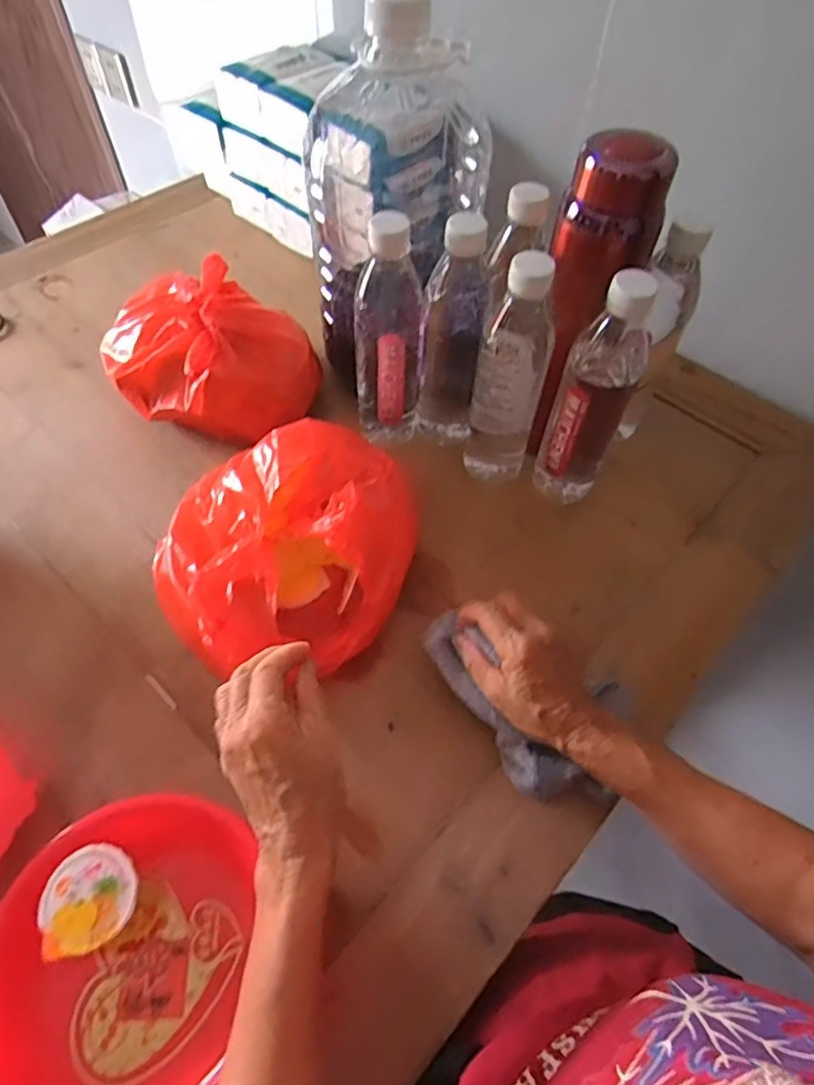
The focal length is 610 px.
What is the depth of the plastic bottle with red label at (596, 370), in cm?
51.8
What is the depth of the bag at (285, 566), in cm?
50.5
